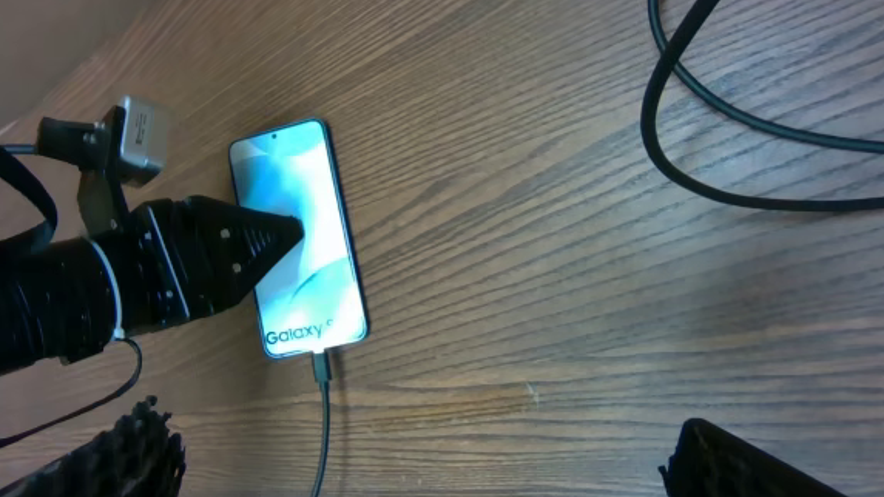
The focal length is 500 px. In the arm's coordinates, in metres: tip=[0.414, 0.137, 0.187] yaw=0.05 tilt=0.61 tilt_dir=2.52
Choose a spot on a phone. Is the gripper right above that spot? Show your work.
Phone: at (281, 161)
Where the gripper would land: (613, 306)
Error right in the image ≈ -0.235 m
Error up in the image ≈ 0.090 m
Image right, in the arm's axes = (cos(yaw), sin(yaw)) = (cos(0.05), sin(0.05)) = (0.999, 0.050)
Image up, in the arm's axes = (-sin(yaw), cos(yaw)) = (-0.050, 0.999)
Move = error right × image right + error up × image up = -0.235 × (0.999, 0.050) + 0.090 × (-0.050, 0.999) = (-0.239, 0.078) m
New position = tip + move = (0.414, 0.137) + (-0.239, 0.078) = (0.175, 0.215) m
Distance to move = √((-0.239)² + 0.078²) = 0.251 m
Lined up (within 0.02 m)? 0.251 ≥ 0.02, so no
